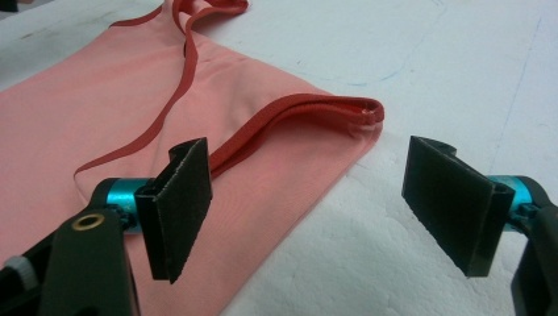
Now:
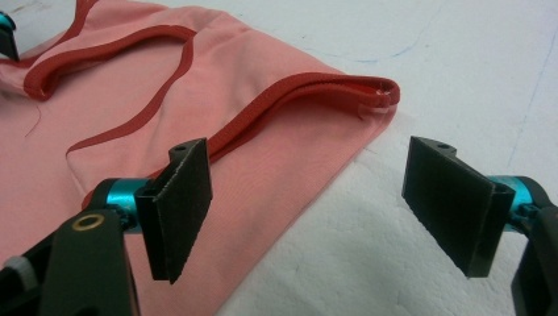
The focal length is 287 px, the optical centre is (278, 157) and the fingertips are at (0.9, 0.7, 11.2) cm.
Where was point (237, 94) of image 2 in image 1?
[233, 115]
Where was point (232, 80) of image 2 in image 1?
[228, 103]
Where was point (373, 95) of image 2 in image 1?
[359, 114]
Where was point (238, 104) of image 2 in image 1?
[235, 124]
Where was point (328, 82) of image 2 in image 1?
[318, 102]
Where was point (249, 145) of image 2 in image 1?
[247, 162]
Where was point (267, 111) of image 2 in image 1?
[263, 129]
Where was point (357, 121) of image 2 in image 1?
[348, 139]
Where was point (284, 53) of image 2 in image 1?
[279, 77]
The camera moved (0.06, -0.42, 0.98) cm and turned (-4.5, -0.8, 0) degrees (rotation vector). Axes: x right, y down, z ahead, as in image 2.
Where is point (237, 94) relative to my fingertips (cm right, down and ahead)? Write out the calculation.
In image 1: (233, 115)
Lens distortion: small
Corrected for the turn = (233, 115) rotated by (4.5, 0.8, 0) degrees = (236, 92)
Parallax in y = 92 - 94 = -2 px, too small to triangulate
Depth ≈ 17.4 cm
Right of the camera = (x - centre x) * depth / focal length = (237 - 278) * 17.4 / 287 = -2.5 cm
Down from the camera = (y - centre y) * depth / focal length = (94 - 157) * 17.4 / 287 = -3.8 cm
Offset = (right, down, depth) - fingertips = (-2.5, -3.8, 17.4) - (0.9, 0.7, 11.2) = (-3.4, -4.5, 6.2) cm
Between the fingers? no
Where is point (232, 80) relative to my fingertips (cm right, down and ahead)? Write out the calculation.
In image 1: (228, 103)
Lens distortion: small
Corrected for the turn = (228, 103) rotated by (4.5, 0.8, 0) degrees = (231, 79)
Parallax in x = 231 - 232 = -1 px, too small to triangulate
Depth ≈ 18.1 cm
Right of the camera = (x - centre x) * depth / focal length = (232 - 278) * 18.1 / 287 = -2.9 cm
Down from the camera = (y - centre y) * depth / focal length = (80 - 157) * 18.1 / 287 = -4.9 cm
Offset = (right, down, depth) - fingertips = (-2.9, -4.9, 18.1) - (0.9, 0.7, 11.2) = (-3.8, -5.6, 6.9) cm
Between the fingers? no
